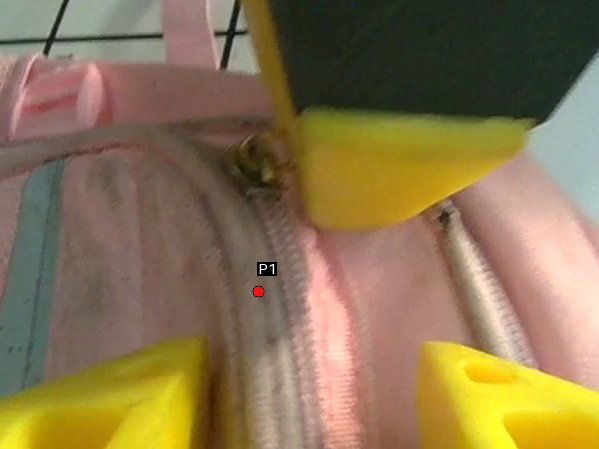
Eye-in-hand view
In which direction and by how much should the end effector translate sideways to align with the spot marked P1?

0.8 cm left

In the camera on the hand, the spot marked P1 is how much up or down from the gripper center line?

0.8 cm up

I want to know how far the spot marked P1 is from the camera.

Around 9.8 cm

